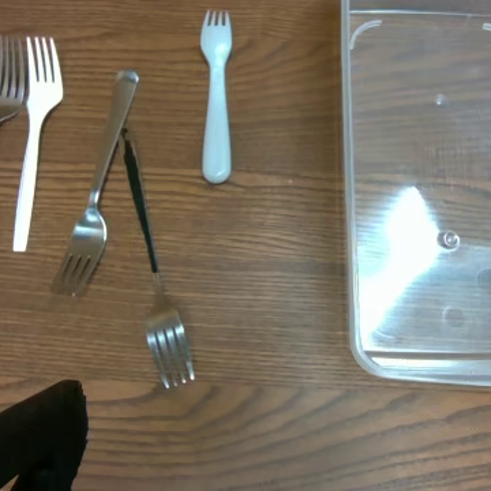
Scanning the photo from its right edge to its left, does the centre come before or after the white fork located at (47, 82)?
before
Gust hitting the metal fork located at (86, 247) on its centre-facing side: would it move right or left in the photo?
left
